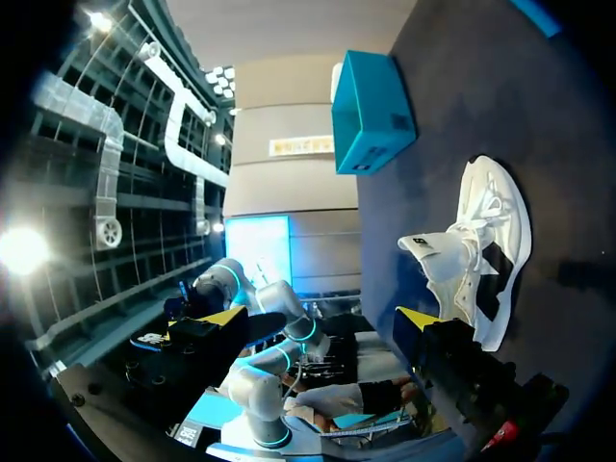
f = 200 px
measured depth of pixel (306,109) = 2.18 m
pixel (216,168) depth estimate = 5.61 m
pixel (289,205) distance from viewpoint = 2.01 m
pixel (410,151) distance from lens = 0.45 m
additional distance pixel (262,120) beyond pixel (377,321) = 1.36 m
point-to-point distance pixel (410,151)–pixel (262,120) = 2.29 m
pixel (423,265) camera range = 0.17 m
